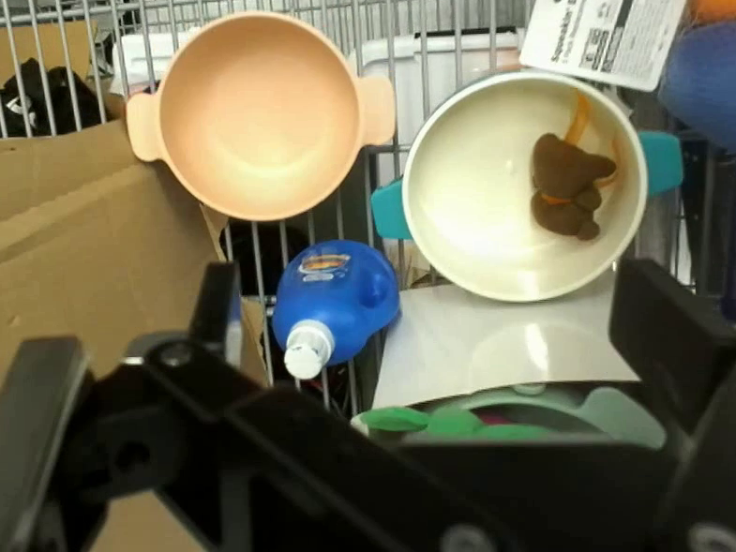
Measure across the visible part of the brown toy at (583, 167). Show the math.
True size ≈ 4.6 cm
Opposite edges: (533, 154), (614, 176)
Size in pixels = sqrt((614 - 533)^2 + (176 - 154)^2) = 84 px
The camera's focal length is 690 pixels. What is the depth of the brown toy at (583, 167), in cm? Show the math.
Distance from the camera = focal length * true size / size in pixels = 690 * 4.6 / 84 = 37.8 cm
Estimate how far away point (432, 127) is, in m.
0.382
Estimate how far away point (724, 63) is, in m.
0.334
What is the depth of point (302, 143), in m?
0.437
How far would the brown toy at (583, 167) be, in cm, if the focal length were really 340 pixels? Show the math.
Distance from the camera = focal length * true size / size in pixels = 340 * 4.6 / 84 = 18.6 cm
